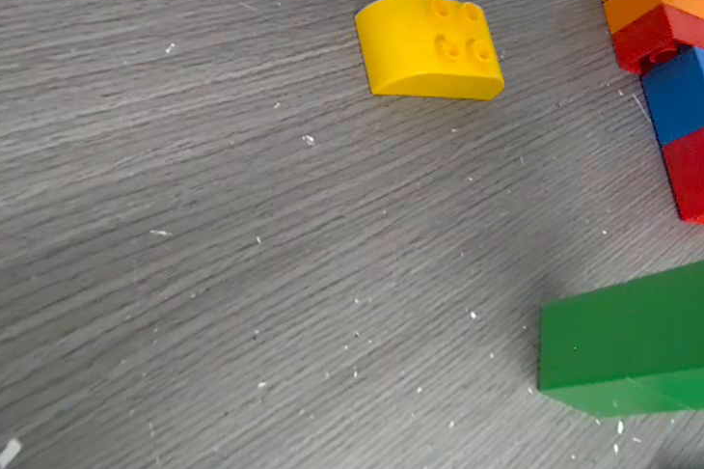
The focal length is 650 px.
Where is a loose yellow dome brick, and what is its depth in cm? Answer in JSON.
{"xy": [428, 44], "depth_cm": 23.7}
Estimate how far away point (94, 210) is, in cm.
17.4
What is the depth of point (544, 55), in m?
0.309
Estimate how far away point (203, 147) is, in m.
0.198
